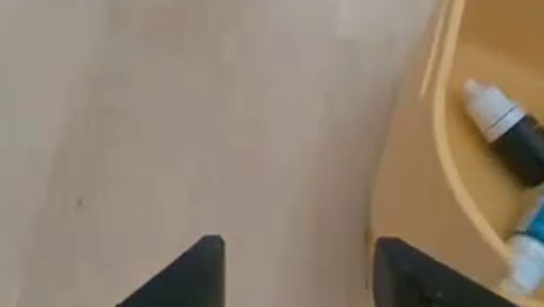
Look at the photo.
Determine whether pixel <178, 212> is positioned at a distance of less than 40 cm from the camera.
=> Yes
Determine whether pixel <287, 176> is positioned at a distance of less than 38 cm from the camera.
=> Yes
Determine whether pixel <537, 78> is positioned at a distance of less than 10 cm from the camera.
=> No
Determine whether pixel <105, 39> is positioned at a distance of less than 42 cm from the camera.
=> Yes
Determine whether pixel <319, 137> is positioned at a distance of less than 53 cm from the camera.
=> Yes
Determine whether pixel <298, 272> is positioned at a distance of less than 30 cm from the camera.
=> Yes
